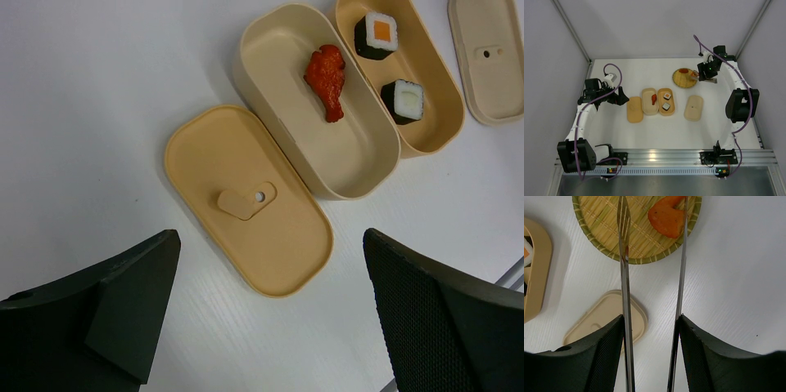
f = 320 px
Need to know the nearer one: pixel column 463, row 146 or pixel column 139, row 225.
Pixel column 139, row 225.

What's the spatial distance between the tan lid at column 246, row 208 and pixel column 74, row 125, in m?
0.159 m.

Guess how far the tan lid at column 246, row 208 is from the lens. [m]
0.294 m.

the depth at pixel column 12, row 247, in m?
0.242 m.

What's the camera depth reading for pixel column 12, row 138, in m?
0.246 m.

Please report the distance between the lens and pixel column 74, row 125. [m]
0.260 m.

